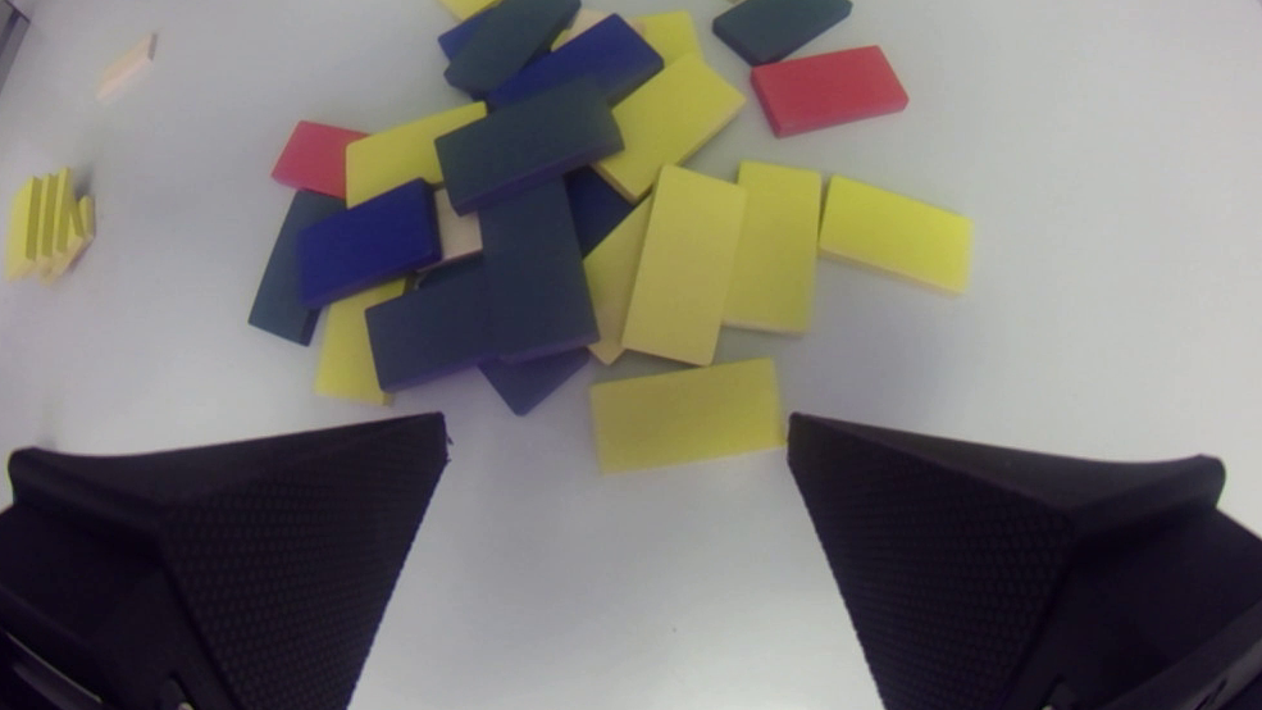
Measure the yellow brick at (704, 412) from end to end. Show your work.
Physical span ≈ 4.2 cm
Edge pixels: (595, 430), (781, 401)
Span in the image = √((781 - 595)² + (430 - 401)²) = 188 px
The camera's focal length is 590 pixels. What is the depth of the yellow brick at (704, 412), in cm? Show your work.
Depth = focal length × physical span / span in the image = 590 × 4.2 / 188 = 13.2 cm
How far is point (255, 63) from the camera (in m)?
0.179
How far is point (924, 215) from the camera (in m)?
0.136
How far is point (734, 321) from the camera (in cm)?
13.2
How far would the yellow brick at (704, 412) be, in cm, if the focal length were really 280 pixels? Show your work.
Depth = focal length × physical span / span in the image = 280 × 4.2 / 188 = 6.3 cm
